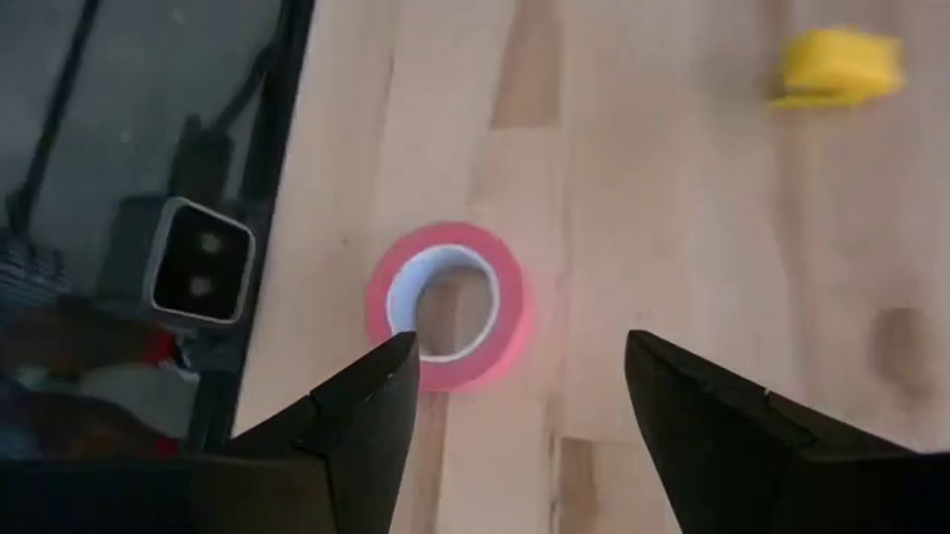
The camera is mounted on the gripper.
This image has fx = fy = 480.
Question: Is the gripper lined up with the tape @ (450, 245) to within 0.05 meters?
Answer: Yes.

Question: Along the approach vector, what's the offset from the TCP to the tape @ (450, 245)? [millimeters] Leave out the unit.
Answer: 75

